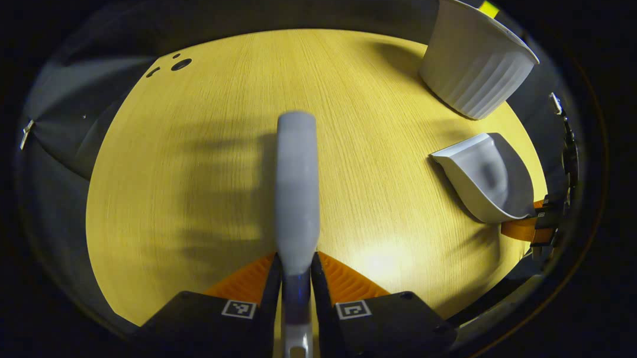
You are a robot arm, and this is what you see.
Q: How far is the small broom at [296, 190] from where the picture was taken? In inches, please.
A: Looks like 5.6 in.
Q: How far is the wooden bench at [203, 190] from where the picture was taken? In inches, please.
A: Looks like 7.8 in.
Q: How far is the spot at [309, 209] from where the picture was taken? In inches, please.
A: Looks like 5.4 in.
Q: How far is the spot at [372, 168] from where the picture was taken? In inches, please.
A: Looks like 9.2 in.
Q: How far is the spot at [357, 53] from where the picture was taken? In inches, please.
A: Looks like 13.2 in.
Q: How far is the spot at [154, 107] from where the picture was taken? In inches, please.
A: Looks like 9.2 in.
